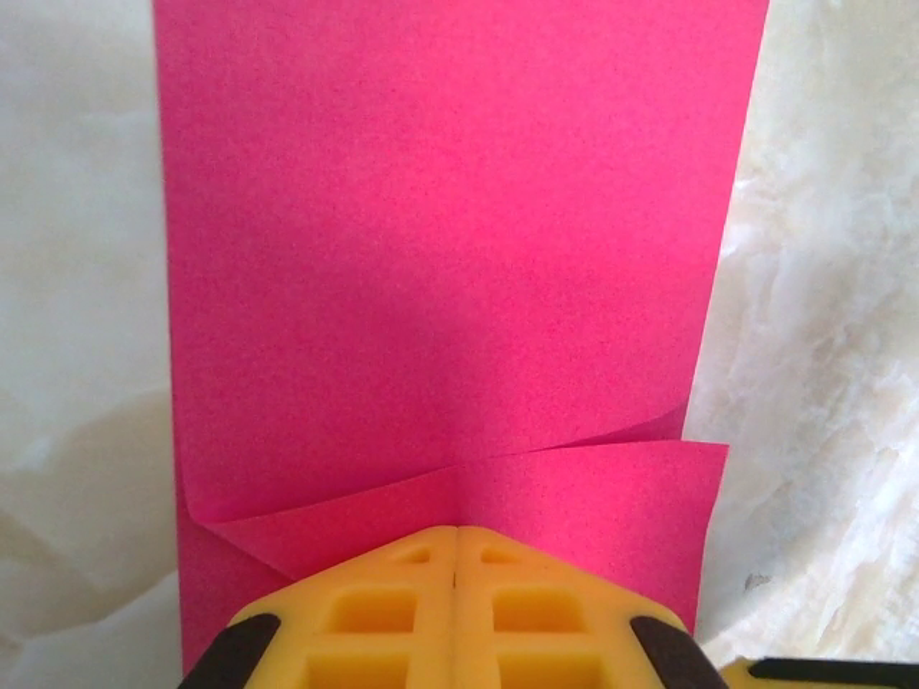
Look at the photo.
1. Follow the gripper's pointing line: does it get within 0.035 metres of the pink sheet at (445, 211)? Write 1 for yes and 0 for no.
0
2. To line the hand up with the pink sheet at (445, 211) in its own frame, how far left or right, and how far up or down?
0.001 metres left, then 0.055 metres up
